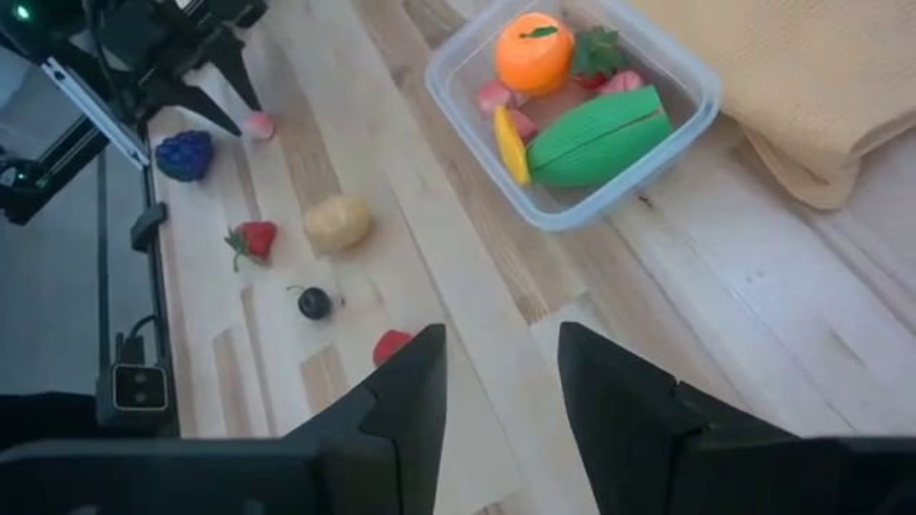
If the gripper moves 55 centimetres in the direction it points, is it still short of the red toy strawberry near column 249, row 241, or not? True or false?
=> false
How far do I shift left or right to line up with the red toy strawberry near column 249, row 241 (centimetres)? Answer in a sentence.
=> That's 19.6 centimetres left.
